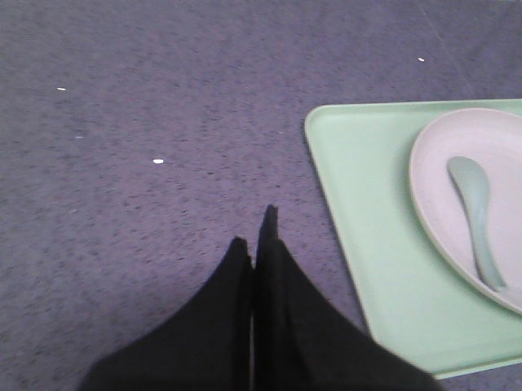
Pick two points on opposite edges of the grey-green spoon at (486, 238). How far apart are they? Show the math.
True size ~ 13.1 cm
Edges: (463, 156), (501, 290)
Apparent size = sqrt((501 - 463)**2 + (290 - 156)**2) = 139 px
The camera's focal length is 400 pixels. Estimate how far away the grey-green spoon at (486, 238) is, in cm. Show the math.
Depth = focal length * true size / apparent size = 400 * 13.1 / 139 = 37.7 cm
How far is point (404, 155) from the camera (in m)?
0.416
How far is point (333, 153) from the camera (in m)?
0.405
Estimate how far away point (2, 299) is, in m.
0.288
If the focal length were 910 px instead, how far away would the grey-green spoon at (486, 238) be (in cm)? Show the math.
Depth = focal length * true size / apparent size = 910 * 13.1 / 139 = 85.8 cm
